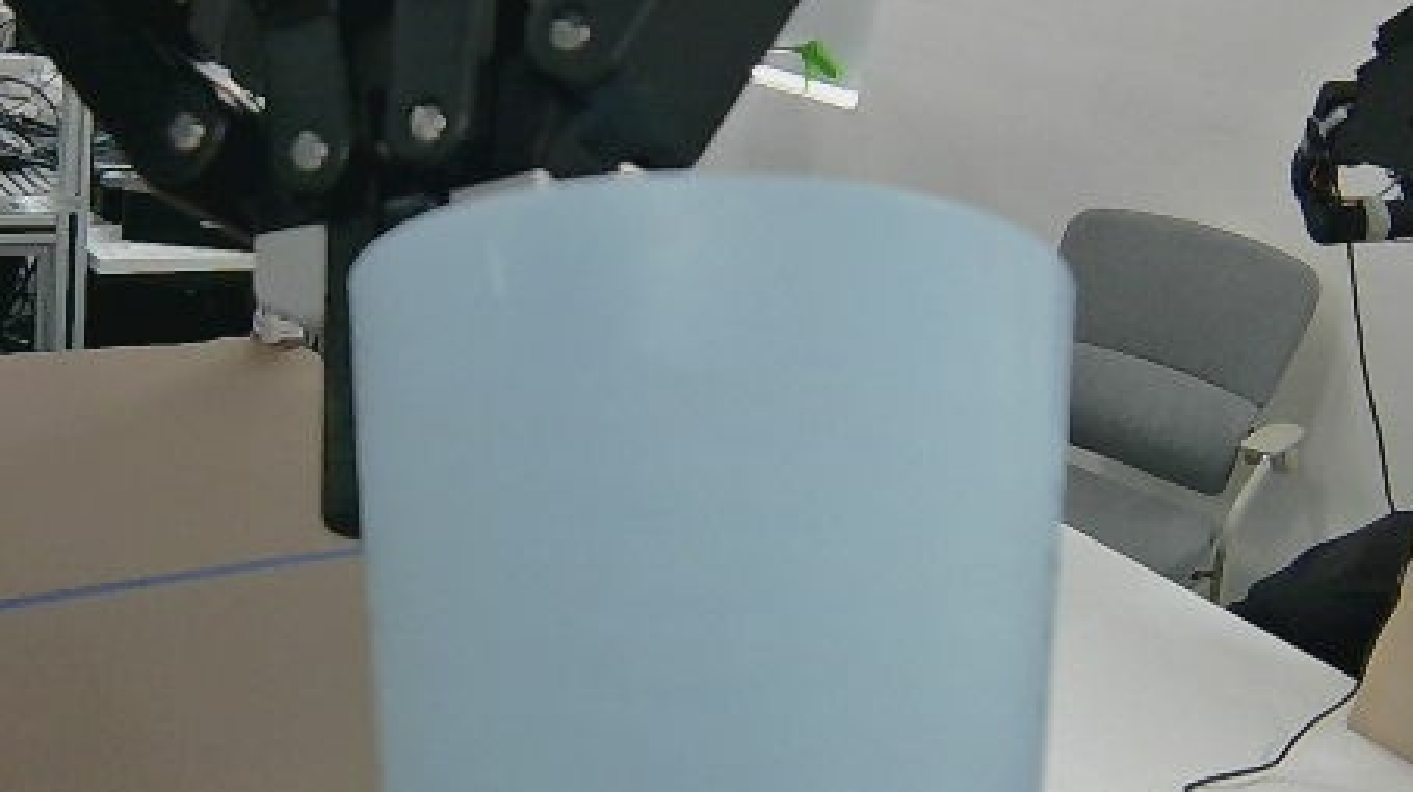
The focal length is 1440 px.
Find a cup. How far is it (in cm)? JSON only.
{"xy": [712, 438], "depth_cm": 12.3}
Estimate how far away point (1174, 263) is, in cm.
253.2
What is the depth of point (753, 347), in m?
0.123
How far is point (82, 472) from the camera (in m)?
1.008
